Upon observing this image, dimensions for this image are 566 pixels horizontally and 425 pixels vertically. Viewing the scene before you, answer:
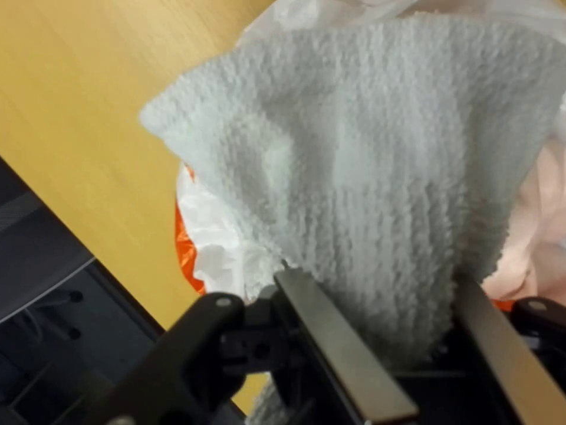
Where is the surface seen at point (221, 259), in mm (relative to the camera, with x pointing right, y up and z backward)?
(-45, -34, -318)

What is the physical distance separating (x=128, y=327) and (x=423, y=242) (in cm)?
296.4

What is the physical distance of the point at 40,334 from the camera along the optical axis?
3.060 metres

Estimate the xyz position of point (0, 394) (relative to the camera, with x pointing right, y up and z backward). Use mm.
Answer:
(-1766, -1137, -2693)

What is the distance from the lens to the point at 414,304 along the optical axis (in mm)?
112

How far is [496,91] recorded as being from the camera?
0.389ft

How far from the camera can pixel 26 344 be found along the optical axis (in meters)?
3.138

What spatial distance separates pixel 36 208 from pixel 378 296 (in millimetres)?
633

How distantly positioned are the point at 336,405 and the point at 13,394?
11.936ft

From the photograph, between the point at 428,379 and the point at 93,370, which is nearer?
the point at 428,379

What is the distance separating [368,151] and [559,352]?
73 mm

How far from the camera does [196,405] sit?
8.2 centimetres

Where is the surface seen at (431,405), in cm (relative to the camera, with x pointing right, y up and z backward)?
(2.9, -3.8, -8.5)

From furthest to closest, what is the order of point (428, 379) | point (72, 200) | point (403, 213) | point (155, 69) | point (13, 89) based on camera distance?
point (72, 200)
point (13, 89)
point (155, 69)
point (403, 213)
point (428, 379)

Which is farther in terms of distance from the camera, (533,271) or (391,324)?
(533,271)

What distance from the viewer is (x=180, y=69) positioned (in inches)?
15.54

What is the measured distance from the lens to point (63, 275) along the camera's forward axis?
1.919ft

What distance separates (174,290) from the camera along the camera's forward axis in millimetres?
572

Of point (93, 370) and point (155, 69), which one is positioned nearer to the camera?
point (155, 69)

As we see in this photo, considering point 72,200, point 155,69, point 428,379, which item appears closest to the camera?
point 428,379

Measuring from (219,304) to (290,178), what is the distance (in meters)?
0.040

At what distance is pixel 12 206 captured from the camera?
24.06 inches

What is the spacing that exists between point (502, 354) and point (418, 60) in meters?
0.076
